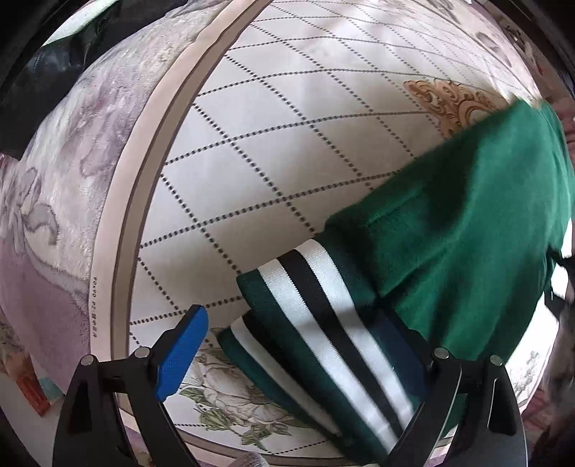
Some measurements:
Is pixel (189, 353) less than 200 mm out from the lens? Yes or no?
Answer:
yes
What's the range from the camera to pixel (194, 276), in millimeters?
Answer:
approx. 115 mm
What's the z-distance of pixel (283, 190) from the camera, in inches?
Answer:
approx. 5 in
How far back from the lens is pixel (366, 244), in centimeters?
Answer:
approx. 9 cm
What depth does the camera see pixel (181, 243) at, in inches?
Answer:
approx. 4 in
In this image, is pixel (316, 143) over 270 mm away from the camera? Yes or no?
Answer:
no
